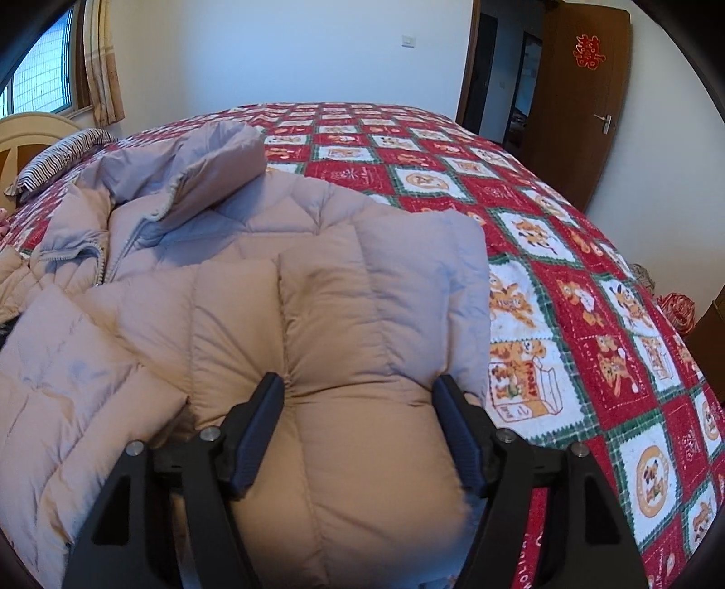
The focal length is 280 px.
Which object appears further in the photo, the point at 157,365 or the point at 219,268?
the point at 219,268

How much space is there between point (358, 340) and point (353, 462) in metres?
0.045

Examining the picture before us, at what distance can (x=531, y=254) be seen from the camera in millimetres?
203

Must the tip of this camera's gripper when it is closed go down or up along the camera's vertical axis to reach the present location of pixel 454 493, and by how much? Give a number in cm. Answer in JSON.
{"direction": "down", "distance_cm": 2.0}

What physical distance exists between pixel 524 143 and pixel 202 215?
2.774m

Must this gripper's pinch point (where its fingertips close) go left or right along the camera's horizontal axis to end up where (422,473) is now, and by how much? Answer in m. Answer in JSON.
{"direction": "right", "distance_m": 0.020}

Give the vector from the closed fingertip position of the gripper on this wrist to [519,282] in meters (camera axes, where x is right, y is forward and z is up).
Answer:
(0.120, 0.047, 0.056)

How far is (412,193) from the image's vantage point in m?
0.262

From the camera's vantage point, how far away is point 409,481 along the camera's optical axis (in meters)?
0.072

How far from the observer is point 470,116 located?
2.746 meters

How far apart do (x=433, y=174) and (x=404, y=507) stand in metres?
0.343

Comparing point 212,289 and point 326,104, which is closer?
point 212,289

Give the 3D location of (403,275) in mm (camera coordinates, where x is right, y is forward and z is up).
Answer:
(20, 112, 14)

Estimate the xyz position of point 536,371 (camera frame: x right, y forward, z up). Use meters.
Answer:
(0.101, 0.128, -0.035)

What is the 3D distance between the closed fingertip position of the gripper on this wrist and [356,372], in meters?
0.032

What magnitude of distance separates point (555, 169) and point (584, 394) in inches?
92.59

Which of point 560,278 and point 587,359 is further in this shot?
point 560,278

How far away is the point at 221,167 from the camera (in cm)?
14.1

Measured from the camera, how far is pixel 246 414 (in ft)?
0.255

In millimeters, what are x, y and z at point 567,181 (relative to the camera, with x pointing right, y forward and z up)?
(1604, 1454, 960)

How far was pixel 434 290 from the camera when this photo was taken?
11.0cm

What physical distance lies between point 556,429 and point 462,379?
0.227 feet

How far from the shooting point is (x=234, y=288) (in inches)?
4.74

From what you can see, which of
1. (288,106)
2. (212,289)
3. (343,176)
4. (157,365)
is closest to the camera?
(157,365)

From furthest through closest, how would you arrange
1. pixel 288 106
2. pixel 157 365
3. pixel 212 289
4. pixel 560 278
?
pixel 288 106, pixel 560 278, pixel 212 289, pixel 157 365

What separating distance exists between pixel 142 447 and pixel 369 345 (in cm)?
8.7

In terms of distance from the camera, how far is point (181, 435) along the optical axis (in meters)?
0.083
